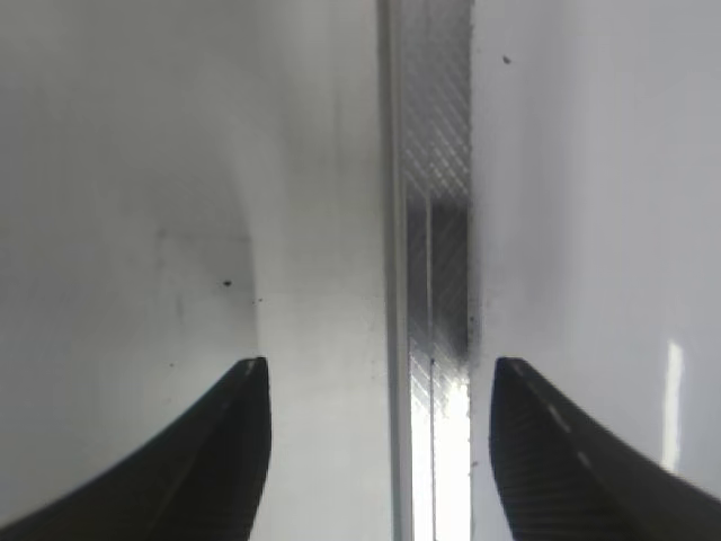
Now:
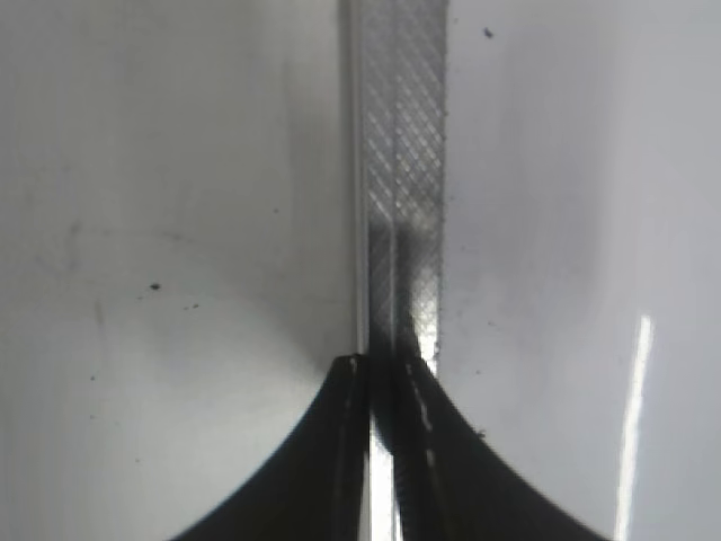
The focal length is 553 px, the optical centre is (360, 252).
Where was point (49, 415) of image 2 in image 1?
[141, 393]
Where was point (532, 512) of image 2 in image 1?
on the gripper
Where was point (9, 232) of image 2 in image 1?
[121, 238]
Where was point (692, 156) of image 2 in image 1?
[675, 172]
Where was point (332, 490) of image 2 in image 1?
on the gripper
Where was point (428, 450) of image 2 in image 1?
on the gripper
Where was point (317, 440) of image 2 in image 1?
on the gripper
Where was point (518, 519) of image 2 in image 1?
on the gripper
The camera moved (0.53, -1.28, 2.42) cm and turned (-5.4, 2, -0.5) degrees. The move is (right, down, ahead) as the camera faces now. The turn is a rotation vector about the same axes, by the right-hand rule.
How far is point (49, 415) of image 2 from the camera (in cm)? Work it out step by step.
Match in image 1: (141, 393)
Lens distortion: small
With the camera's turn undone = (141, 393) rotated by (5.4, -2, 0.5) degrees = (122, 338)
Disparity in y = 338 - 415 = -77 px
Pixels from centre = 338 - 252 = 86 px
Depth = (focal length * move down - pixels from centre * move ahead) / disparity = (553 * (-1.28) - 86 * 2.42) / (-77) = (-707.84 - 208.12) / (-77) = -915.96 / (-77) = 11.9 cm
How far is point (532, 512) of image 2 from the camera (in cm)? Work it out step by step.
Match in image 1: it moves with the camera, so can't triangulate
Depth by eye ~ 6.6 cm
